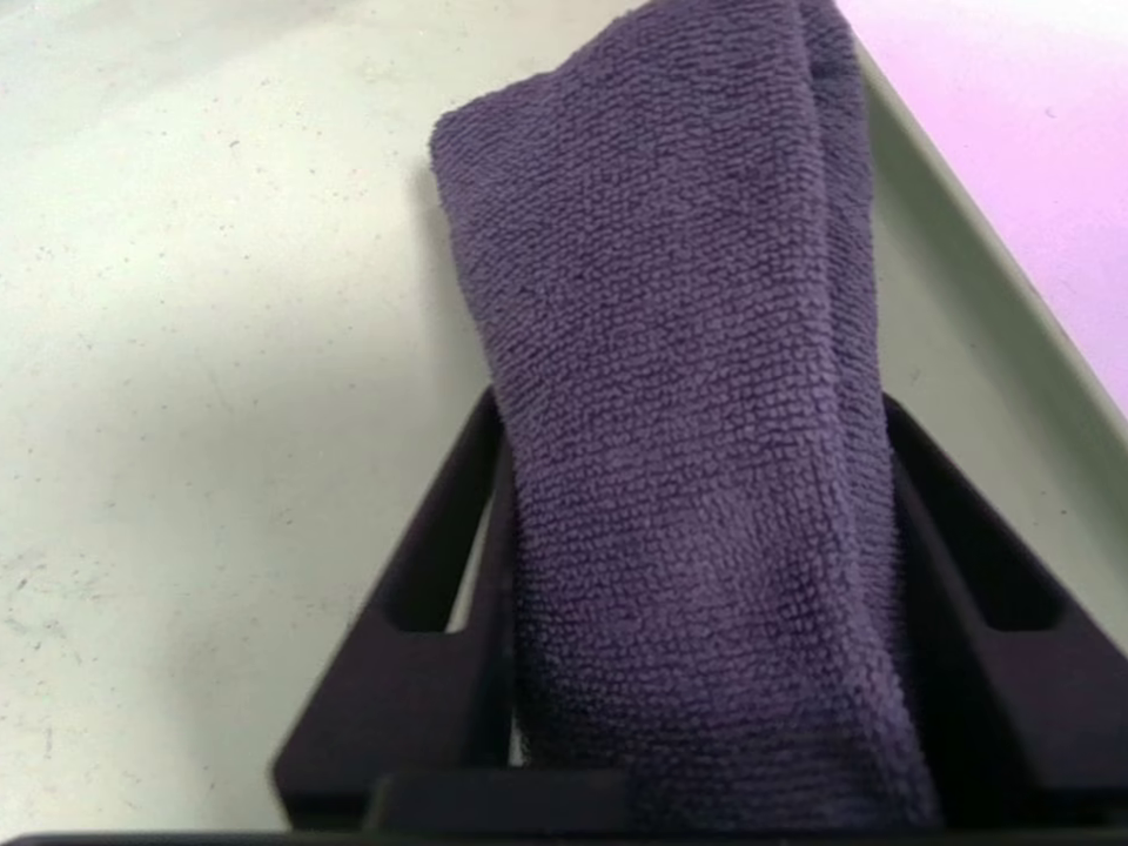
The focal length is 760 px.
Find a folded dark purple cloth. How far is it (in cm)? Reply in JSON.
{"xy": [672, 294], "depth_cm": 9.9}
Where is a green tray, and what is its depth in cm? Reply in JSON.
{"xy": [107, 353], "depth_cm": 13.6}
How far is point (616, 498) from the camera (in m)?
0.100
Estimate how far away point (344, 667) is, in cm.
8.3
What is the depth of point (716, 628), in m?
0.092
